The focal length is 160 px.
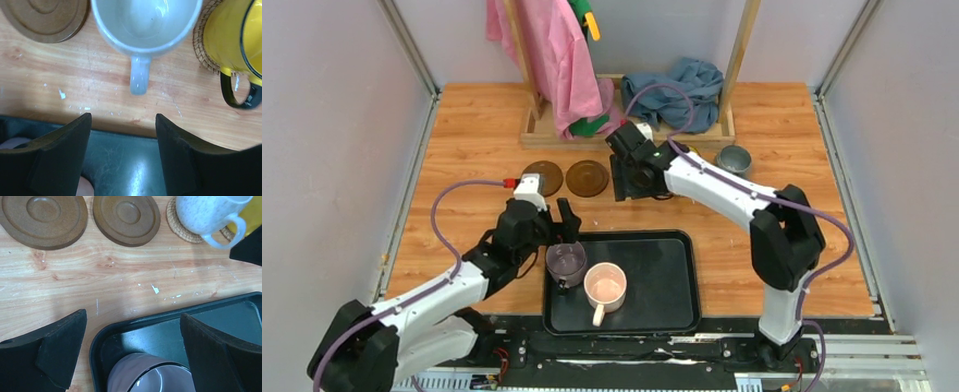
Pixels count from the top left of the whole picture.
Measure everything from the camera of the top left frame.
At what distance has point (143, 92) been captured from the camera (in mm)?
147

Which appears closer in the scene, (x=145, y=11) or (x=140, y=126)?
(x=145, y=11)

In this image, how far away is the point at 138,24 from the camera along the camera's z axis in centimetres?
19.5

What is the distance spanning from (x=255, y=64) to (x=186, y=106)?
96mm

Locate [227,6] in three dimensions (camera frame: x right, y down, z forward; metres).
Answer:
(0.090, -0.084, 0.145)

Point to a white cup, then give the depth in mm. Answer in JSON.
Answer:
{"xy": [143, 20], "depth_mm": 193}

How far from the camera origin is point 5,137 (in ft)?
0.865

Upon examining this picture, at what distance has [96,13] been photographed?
0.117m

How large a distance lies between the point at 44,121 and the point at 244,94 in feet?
1.001

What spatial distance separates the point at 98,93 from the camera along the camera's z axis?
0.768 feet

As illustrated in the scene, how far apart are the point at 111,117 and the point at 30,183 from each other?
0.184m

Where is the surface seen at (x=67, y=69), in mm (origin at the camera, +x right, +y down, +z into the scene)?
(-88, -39, 224)

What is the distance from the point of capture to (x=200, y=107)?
23.5 centimetres

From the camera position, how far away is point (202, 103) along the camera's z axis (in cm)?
23.3

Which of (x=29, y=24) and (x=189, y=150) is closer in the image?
(x=189, y=150)

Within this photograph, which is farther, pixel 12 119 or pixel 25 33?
pixel 12 119

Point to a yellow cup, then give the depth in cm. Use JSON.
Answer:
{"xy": [229, 36], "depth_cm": 13.2}

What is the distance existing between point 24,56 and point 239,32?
0.823 ft

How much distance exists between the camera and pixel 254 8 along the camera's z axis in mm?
181
